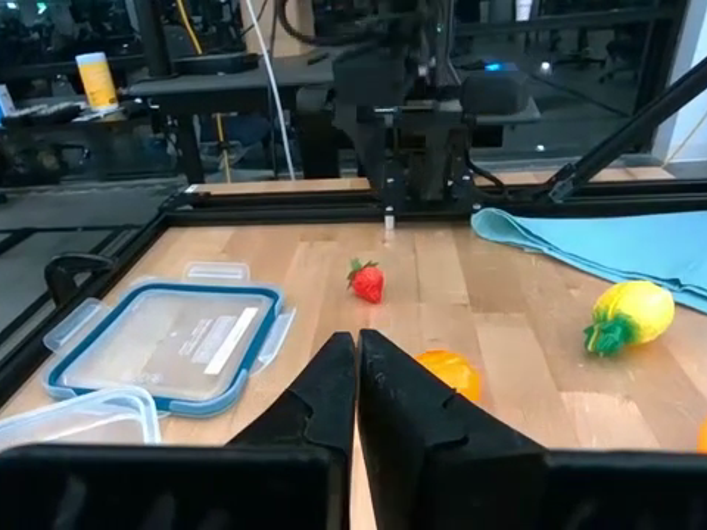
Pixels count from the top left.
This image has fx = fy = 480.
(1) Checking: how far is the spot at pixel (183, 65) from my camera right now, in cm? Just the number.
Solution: 100.4
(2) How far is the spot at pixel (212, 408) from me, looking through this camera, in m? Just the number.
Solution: 0.342
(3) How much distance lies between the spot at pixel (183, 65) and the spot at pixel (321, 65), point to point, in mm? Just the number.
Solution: 309
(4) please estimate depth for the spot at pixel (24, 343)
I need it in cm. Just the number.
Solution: 39.3
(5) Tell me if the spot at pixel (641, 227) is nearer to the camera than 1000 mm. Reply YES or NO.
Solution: YES
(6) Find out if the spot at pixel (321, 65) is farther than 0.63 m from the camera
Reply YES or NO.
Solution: YES
